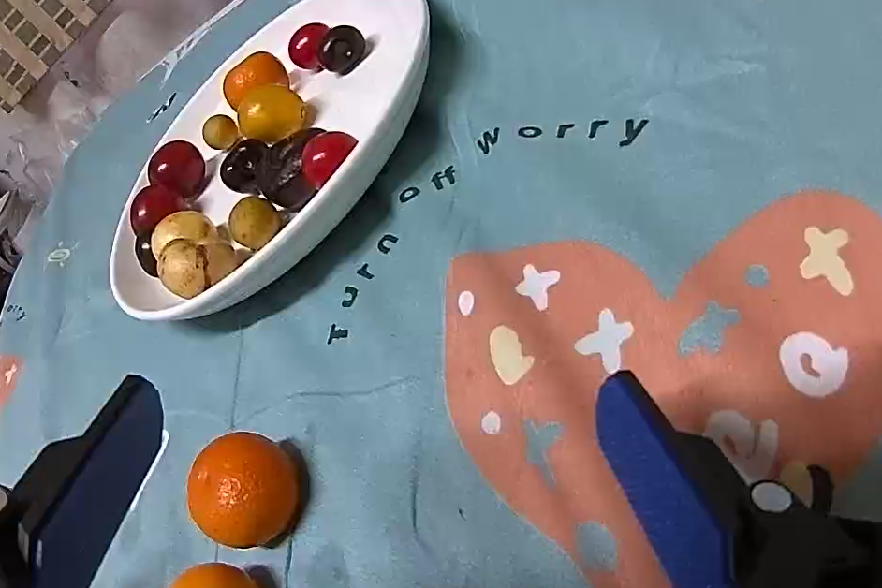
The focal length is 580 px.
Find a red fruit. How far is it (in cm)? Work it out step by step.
Pixel: (325, 149)
Endpoints: (304, 177), (342, 132)
Span in the image = sqrt((342 - 304)**2 + (177 - 132)**2) = 59 px
Actual span ~ 2.6 cm
Depth = focal length * actual span / span in the image = 580 * 2.6 / 59 = 25.6 cm
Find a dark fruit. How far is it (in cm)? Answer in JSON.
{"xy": [242, 162], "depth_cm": 32.1}
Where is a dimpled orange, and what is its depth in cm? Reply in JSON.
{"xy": [242, 483], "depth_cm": 18.1}
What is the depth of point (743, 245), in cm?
14.1
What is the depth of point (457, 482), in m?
0.162
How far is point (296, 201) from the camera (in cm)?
28.2
